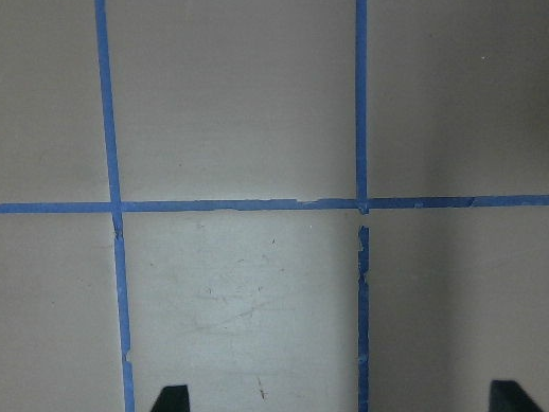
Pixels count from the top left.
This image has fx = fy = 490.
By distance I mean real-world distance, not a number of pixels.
Point 439,46 and point 40,180 are 395 mm apart.
The distance between the camera and point 40,180 comes out to 487 mm.
The direct distance between point 431,306 and point 473,383 works out to 90 mm.
Point 508,293 appears at a camera distance of 460 mm.
Seen from the camera, point 473,383 lies at a depth of 474 mm.
Looking through the camera, point 431,306 is about 468 mm away.
In camera coordinates, point 439,46 has a depth of 439 mm.
The straight-line distance between point 246,144 and point 407,246 is 181 mm.
